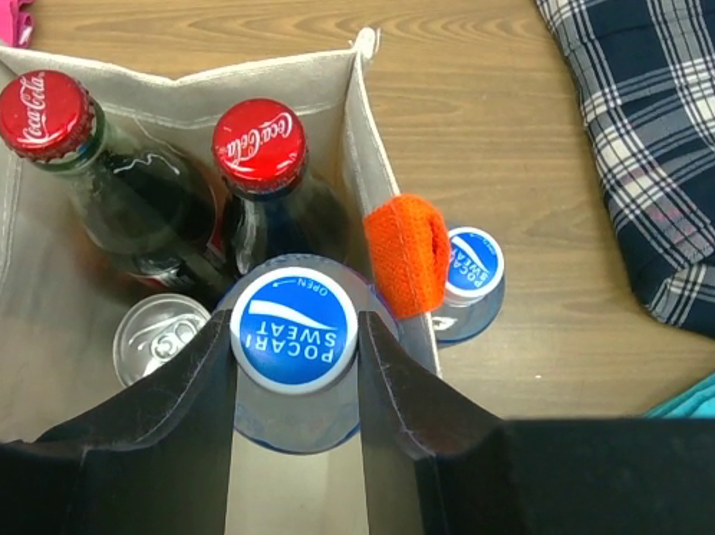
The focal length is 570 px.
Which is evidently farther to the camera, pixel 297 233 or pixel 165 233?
pixel 165 233

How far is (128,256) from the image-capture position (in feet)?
0.77

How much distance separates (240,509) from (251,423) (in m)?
0.29

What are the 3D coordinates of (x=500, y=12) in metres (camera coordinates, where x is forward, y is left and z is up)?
(0.490, -0.124, 0.222)

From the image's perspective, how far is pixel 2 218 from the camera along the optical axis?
204 millimetres

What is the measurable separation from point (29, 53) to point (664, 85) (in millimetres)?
439

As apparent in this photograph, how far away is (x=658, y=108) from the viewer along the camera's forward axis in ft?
1.44

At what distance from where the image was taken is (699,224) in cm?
40.6

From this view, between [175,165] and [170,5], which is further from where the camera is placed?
[170,5]

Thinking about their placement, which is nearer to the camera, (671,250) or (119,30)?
(671,250)

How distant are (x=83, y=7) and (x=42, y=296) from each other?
0.35 metres

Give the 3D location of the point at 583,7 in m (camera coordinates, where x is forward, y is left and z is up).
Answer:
(0.455, -0.181, 0.209)

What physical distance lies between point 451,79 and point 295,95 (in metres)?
0.31

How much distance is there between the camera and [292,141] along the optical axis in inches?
6.21

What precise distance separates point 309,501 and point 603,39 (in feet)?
1.37

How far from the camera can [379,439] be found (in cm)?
9.5

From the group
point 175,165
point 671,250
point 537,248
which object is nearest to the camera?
point 175,165

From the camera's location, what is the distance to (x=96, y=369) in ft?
1.03

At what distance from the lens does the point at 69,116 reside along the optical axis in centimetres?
15.4

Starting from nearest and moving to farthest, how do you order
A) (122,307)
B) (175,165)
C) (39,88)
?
1. (39,88)
2. (175,165)
3. (122,307)

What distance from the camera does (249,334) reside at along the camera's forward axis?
0.419ft

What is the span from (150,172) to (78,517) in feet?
0.60

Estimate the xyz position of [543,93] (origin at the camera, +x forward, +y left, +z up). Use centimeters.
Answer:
(47.7, -15.5, 14.6)
